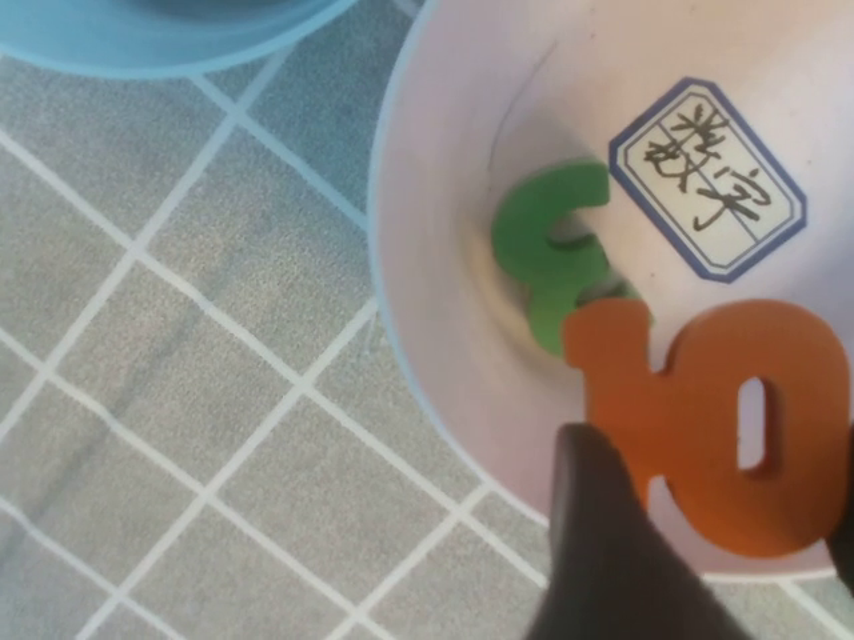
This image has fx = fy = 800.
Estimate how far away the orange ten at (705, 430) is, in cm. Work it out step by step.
Actual size ≈ 3.2 cm
Edges: (705, 537), (707, 312)
Apparent size = √((707 − 705)² + (537 − 312)²) = 225 px
Distance = focal length × actual size / apparent size = 800 × 3.2 / 225 = 11.4 cm
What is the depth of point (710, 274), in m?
0.17
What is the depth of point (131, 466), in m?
0.20
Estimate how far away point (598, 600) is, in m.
0.07
